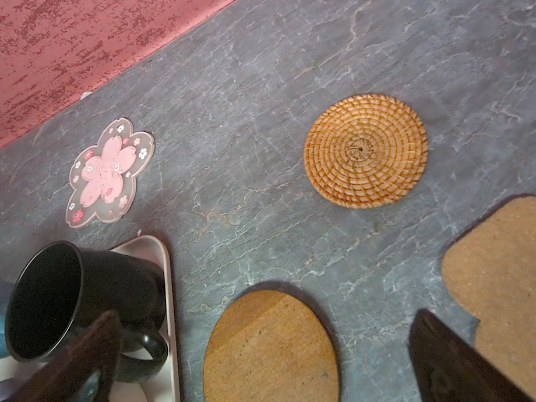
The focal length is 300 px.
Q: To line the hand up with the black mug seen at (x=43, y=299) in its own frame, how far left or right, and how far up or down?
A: left by 189 mm, then down by 122 mm
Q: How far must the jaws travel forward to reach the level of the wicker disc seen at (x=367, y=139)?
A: 188 mm
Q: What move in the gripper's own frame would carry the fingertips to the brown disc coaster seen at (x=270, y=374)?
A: right by 6 mm, then down by 142 mm, then forward by 69 mm
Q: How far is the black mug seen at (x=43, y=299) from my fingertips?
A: 252 mm
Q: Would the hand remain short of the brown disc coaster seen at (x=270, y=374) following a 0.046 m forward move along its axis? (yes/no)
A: yes
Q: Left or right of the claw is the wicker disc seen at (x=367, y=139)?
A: right
